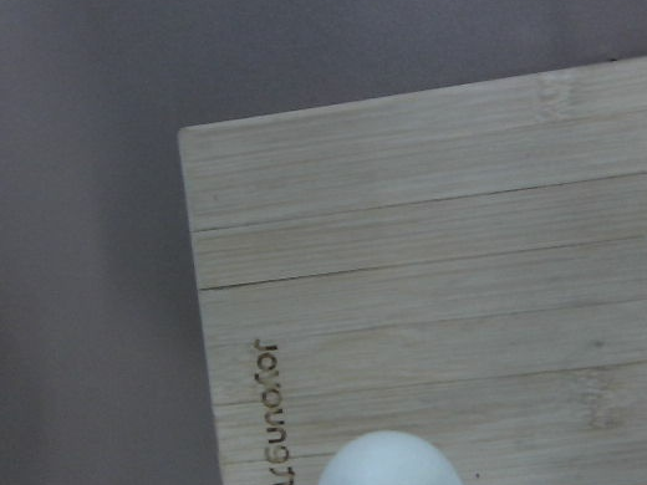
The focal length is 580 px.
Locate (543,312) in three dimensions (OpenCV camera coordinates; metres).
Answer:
(0.083, 0.026, 0.215)

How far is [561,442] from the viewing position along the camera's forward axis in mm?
214

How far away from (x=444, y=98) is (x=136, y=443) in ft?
0.612

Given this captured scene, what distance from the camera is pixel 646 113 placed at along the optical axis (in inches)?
8.25

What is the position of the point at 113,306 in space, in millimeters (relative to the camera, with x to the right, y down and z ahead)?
(-87, 27, 241)

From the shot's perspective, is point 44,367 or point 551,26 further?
point 44,367

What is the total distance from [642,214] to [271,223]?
0.140m

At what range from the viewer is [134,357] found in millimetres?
240

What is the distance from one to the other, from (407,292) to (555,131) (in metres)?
0.083

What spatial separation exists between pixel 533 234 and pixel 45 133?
0.665 feet

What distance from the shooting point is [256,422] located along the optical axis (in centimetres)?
22.9

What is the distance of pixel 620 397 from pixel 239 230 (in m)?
0.158

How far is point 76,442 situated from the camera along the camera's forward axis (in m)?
0.243

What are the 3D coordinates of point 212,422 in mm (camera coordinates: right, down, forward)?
(-45, 73, 237)

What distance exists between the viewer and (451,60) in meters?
0.227

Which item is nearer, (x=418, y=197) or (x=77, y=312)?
(x=418, y=197)

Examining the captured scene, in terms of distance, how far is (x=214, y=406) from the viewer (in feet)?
0.759

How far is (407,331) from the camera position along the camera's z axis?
0.725 ft

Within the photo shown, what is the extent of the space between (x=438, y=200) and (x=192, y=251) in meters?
0.101

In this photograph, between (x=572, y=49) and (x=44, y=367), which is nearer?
(x=572, y=49)

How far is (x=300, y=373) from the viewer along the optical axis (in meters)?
0.226
